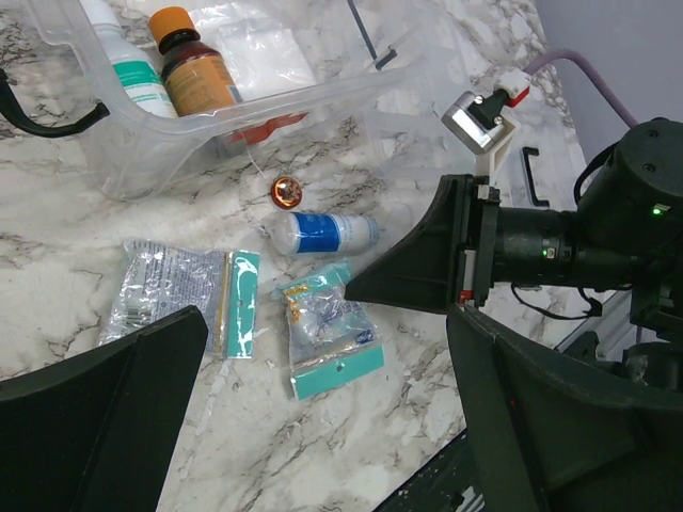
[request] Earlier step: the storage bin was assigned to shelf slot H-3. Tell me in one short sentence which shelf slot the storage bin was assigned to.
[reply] The storage bin was assigned to shelf slot H-3.
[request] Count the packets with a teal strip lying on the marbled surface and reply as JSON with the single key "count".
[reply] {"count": 2}
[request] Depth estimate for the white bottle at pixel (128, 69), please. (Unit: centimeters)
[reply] About 24 centimetres.
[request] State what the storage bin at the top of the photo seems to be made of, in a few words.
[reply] Clear, see-through plastic
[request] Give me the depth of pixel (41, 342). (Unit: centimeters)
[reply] About 24 centimetres.
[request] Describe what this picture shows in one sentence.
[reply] A black robot arm reaches over a marbled surface with packets, a small bottle and a round copper-coloured object, next to a bin holding more bottles.
